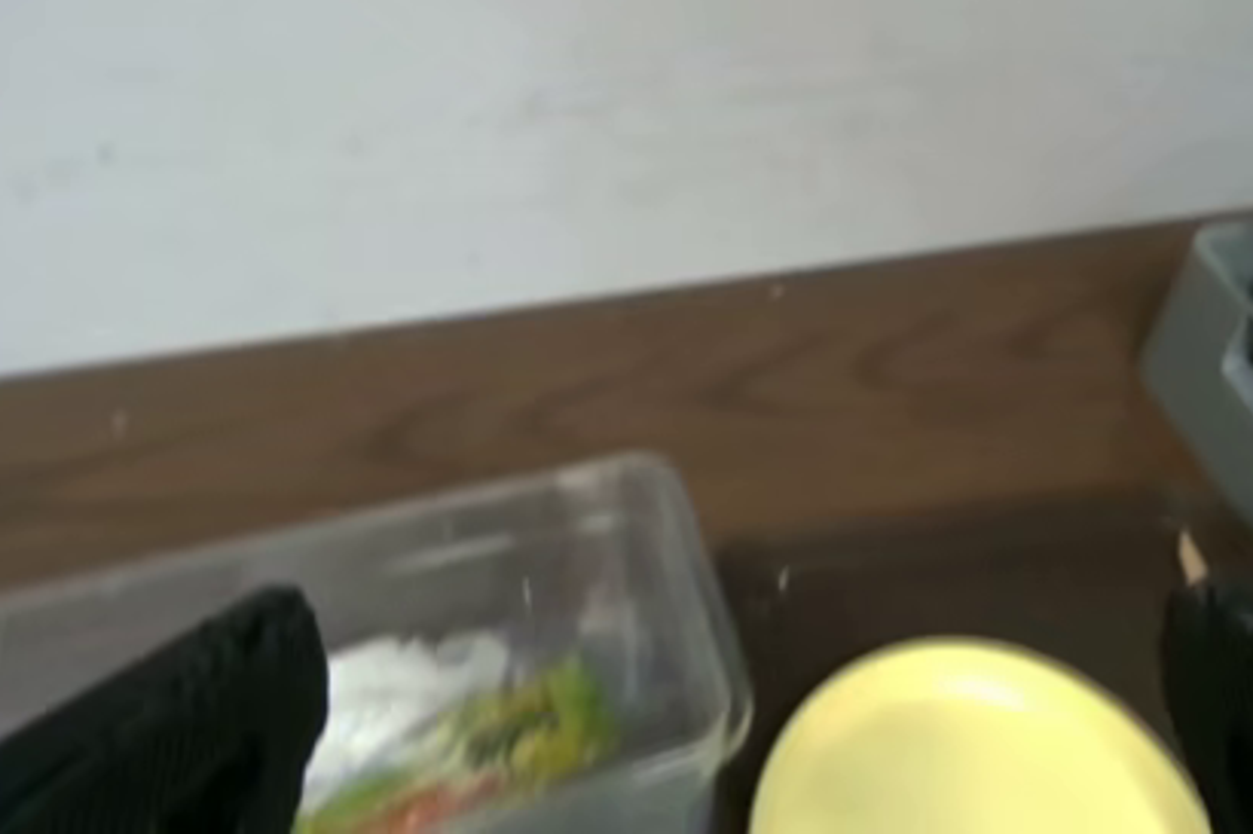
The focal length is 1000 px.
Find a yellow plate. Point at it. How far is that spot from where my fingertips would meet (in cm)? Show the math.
Where the fingertips would meet: pixel (726, 636), depth ≈ 9.5 cm
Yellow plate: pixel (958, 740), depth ≈ 43.2 cm
Ahead = object depth - fingertip depth = 43.2 - 9.5 = 33.7 cm
Right of the fingertips ≈ 9.8 cm
Down from the fingertips ≈ 16.5 cm
Straight-line distance = sqrt(ahead^2 + right^2 + down^2) = sqrt(33.7^2 + 9.8^2 + 16.5^2) = 38.8 cm
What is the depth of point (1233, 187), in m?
0.738
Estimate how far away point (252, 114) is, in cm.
52.7
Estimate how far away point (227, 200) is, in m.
0.552
